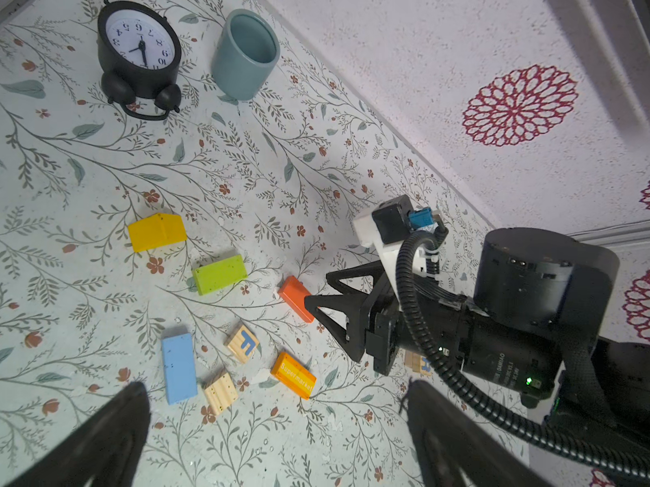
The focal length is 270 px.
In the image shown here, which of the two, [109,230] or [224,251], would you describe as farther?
[224,251]

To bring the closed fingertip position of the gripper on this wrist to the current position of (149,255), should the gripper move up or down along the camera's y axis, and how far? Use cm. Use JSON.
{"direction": "up", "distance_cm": 3.7}

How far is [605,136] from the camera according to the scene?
2.056 feet

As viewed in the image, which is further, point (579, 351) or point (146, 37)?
point (146, 37)

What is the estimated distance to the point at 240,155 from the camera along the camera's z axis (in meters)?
0.376

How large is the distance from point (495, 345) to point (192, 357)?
27.8cm

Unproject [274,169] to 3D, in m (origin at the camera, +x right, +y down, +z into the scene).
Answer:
(-0.081, -0.106, 0.408)

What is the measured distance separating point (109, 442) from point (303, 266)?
1.126 feet

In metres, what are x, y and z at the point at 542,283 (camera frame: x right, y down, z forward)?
(0.140, 0.024, 0.205)

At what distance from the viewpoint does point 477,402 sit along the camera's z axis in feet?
0.532

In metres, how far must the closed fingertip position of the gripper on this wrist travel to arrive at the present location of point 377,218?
0.179

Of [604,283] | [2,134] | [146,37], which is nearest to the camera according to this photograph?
[604,283]

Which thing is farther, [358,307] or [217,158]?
[217,158]

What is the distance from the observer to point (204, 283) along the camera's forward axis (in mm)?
296

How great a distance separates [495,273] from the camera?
0.221m

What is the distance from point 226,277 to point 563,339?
0.295 m

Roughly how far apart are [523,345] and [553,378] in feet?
0.086

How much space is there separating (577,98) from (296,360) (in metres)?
0.659

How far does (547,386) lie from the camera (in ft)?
0.752

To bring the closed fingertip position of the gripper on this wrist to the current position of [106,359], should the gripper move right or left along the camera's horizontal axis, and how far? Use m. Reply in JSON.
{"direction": "left", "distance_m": 0.195}

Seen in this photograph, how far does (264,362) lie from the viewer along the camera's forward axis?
339 millimetres

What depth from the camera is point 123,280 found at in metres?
0.257

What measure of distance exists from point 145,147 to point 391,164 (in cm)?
46.6

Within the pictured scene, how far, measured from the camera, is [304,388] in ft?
1.155

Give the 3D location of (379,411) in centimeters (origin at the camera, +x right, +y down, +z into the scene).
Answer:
(7.9, 24.3, 44.3)

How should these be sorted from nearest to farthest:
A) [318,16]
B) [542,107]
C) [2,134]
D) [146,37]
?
[2,134] → [146,37] → [318,16] → [542,107]

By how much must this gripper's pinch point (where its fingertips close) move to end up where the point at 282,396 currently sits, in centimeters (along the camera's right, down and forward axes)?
(-4.0, 13.2, 25.3)
